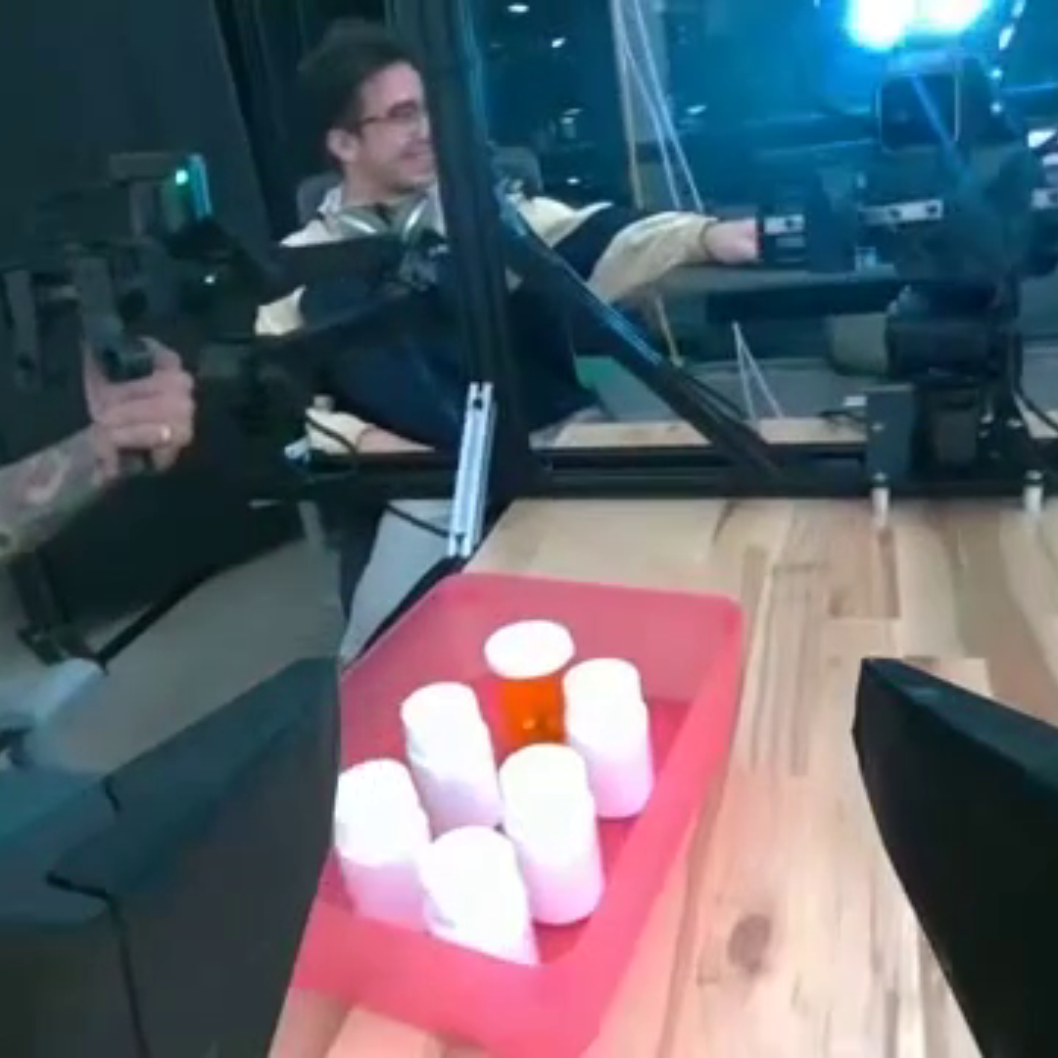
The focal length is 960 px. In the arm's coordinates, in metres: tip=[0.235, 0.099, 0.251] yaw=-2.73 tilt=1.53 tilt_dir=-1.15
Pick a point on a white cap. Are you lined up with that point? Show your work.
White cap: pixel (527, 648)
Spot straight below the gripper: below the image
Gap right in the image ≈ -0.041 m
Gap up in the image ≈ 0.342 m
Image right, in the arm's axes = (cos(yaw), sin(yaw)) = (cos(-2.73), sin(-2.73)) = (-0.916, -0.400)
Image up, in the arm's axes = (-sin(yaw), cos(yaw)) = (0.400, -0.916)
Move = gap right × image right + gap up × image up = -0.041 × (-0.916, -0.400) + 0.342 × (0.400, -0.916) = (0.174, -0.297) m
New position = tip + move = (0.235, 0.099) + (0.174, -0.297) = (0.409, -0.198) m
Length of the move = √(0.174² + (-0.297)²) = 0.344 m
Lined up (within 0.02 m)? 0.344 ≥ 0.02, so no
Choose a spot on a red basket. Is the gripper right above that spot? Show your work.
Red basket: pixel (495, 1003)
Spot straight below the gripper: below the image
Gap right in the image ≈ -0.060 m
Gap up in the image ≈ 0.156 m
Image right, in the arm's axes = (cos(yaw), sin(yaw)) = (cos(-2.73), sin(-2.73)) = (-0.916, -0.400)
Image up, in the arm's axes = (-sin(yaw), cos(yaw)) = (0.400, -0.916)
Move = gap right × image right + gap up × image up = -0.060 × (-0.916, -0.400) + 0.156 × (0.400, -0.916) = (0.117, -0.119) m
New position = tip + move = (0.235, 0.099) + (0.117, -0.119) = (0.352, -0.020) m
Length of the move = √(0.117² + (-0.119)²) = 0.167 m
Lined up (within 0.02 m)? 0.167 ≥ 0.02, so no
